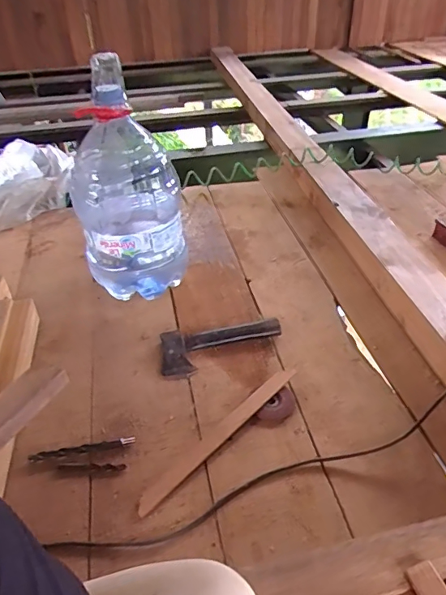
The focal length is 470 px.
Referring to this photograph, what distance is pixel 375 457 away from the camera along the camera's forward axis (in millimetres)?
801

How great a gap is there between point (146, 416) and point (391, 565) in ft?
1.62

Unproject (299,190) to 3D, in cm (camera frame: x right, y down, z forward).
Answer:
(25.3, -35.5, 156.2)

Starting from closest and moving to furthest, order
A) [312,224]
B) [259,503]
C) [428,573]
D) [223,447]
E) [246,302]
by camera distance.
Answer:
[428,573] → [259,503] → [223,447] → [246,302] → [312,224]

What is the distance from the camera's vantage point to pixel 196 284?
120.1 centimetres

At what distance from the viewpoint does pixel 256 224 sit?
4.745 ft

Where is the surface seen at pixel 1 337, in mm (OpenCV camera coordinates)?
(-443, 80, 944)

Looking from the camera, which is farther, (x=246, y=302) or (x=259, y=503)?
(x=246, y=302)

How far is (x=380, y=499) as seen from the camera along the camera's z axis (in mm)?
751

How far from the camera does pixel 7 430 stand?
29.23 inches

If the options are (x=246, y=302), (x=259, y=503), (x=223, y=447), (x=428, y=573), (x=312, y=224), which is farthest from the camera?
(x=312, y=224)

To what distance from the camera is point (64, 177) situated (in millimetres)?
1531

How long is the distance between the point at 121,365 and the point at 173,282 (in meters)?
0.26

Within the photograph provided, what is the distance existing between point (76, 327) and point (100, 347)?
0.09 meters

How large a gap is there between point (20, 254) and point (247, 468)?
3.066ft

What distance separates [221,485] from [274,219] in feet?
2.95

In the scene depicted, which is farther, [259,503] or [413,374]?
[413,374]

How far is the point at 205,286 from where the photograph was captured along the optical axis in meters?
1.20

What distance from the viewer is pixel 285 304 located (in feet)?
3.79

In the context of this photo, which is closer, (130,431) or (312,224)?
(130,431)

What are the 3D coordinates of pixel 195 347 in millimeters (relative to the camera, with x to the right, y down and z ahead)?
(-60, 106, 1008)

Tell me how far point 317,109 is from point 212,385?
2.02 meters

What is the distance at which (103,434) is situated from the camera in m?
0.85
